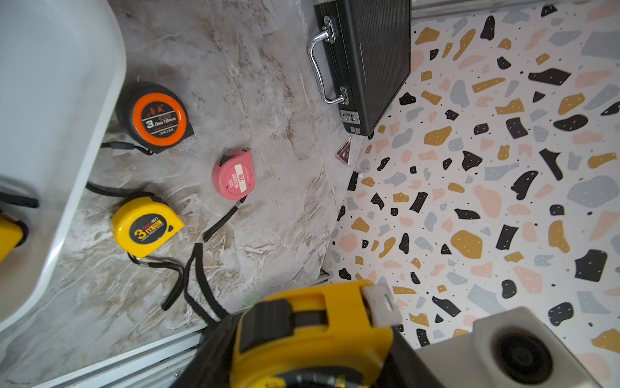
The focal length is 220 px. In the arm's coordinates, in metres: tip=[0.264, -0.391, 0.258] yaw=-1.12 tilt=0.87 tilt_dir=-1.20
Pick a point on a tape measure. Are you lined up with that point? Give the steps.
Tape measure: pixel (151, 112)
Where the gripper would land if it went straight down: (132, 174)
Offset right in the picture ≈ 0.026 m
Offset up in the picture ≈ 0.058 m
Picture right, in the arm's axes = (cos(yaw), sin(yaw)) = (cos(-1.12), sin(-1.12)) = (0.436, -0.900)
Picture up, in the arm's axes = (-sin(yaw), cos(yaw)) = (0.900, 0.436)
Move = offset right × picture right + offset up × picture up = 0.026 × (0.436, -0.900) + 0.058 × (0.900, 0.436) = (0.064, 0.002) m
New position = tip + move = (0.264, -0.391) + (0.064, 0.002) = (0.328, -0.389) m
Distance to move = √(0.064² + 0.002²) = 0.064 m
Lined up (within 0.02 m)? 0.064 ≥ 0.02, so no
